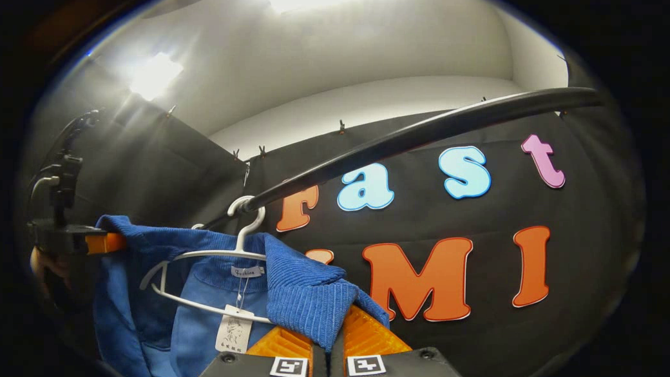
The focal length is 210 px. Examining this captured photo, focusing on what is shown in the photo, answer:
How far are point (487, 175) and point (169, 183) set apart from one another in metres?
1.426

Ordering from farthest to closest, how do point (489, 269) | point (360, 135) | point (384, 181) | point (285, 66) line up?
point (285, 66)
point (360, 135)
point (384, 181)
point (489, 269)

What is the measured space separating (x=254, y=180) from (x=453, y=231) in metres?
1.082

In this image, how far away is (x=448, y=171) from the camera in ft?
2.250

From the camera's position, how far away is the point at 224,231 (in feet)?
2.564

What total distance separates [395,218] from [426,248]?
0.530 feet

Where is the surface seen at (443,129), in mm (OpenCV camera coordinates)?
(82, -52, 135)

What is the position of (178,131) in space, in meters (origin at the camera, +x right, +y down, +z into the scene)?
(-0.914, -0.423, 0.920)

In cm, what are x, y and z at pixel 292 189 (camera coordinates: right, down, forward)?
(-4.5, 0.0, 21.9)

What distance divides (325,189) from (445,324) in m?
0.770

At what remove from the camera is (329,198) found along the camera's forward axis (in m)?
0.879

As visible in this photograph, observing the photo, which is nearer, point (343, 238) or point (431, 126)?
point (431, 126)

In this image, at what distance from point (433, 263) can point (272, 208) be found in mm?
794

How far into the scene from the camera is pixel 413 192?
717 mm

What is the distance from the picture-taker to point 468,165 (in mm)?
654

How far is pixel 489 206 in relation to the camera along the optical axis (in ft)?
1.790

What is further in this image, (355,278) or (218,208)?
(218,208)

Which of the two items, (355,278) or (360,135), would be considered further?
(360,135)

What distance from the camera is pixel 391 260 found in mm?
623

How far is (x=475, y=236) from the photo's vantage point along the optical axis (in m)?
0.528

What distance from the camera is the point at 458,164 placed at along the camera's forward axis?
0.678 meters

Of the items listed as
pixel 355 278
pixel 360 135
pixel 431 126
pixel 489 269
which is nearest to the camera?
pixel 431 126

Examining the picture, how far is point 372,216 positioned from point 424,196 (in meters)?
0.209
